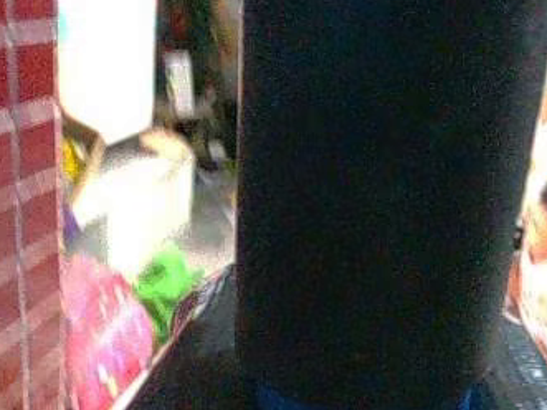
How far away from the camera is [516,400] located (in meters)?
0.06

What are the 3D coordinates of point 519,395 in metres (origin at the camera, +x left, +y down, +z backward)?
(-0.023, 0.018, -0.062)

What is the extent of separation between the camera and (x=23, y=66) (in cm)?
41.3

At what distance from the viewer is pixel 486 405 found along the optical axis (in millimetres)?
62

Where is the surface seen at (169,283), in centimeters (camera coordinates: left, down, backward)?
(15.8, 11.9, -100.9)

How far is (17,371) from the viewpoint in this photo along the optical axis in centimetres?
47.2

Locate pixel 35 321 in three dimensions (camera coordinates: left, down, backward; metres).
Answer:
(0.174, 0.085, -0.486)

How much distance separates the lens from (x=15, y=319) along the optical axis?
45.7cm

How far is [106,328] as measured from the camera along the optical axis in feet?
2.71

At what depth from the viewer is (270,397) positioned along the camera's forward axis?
0.06 m

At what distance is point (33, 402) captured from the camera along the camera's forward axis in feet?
1.66

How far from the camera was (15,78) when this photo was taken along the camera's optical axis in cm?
40.8
